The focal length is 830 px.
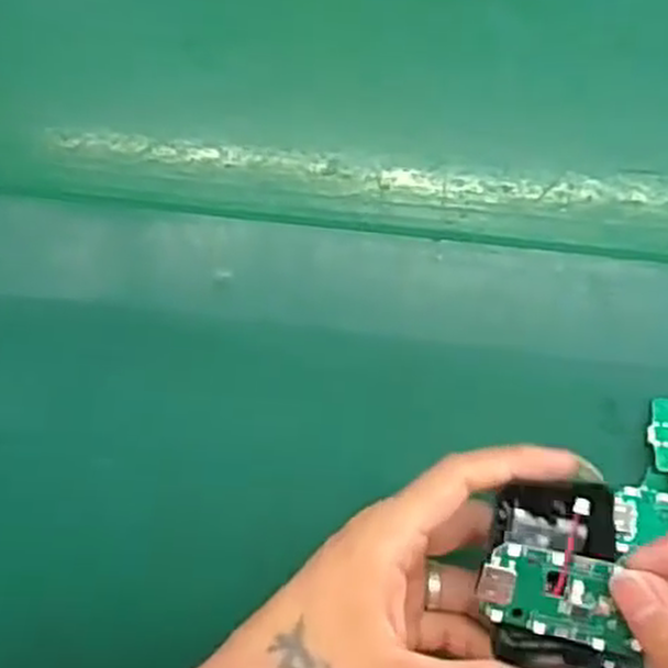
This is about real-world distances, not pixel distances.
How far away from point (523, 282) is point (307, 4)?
23.8 cm

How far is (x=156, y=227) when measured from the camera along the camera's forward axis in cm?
40.8

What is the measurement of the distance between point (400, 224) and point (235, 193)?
0.082 m

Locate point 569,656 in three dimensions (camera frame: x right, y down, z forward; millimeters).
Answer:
(87, 118, 315)

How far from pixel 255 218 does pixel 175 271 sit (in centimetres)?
4.7

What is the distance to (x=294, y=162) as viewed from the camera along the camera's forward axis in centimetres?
40.8

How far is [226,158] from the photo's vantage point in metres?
0.412

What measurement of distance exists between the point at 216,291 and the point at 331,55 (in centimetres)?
20.6

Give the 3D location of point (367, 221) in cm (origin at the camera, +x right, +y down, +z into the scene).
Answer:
(1.6, -5.6, 40.1)

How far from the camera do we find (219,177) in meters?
0.409

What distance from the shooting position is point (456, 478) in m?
0.300

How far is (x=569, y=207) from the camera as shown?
0.398 metres

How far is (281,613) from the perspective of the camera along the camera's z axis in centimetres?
29.5

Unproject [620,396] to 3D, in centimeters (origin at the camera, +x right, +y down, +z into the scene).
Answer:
(13.1, 2.7, 38.6)

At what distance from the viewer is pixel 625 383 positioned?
15.17 inches

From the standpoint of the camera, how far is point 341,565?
0.962 feet

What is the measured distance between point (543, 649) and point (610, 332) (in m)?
0.147
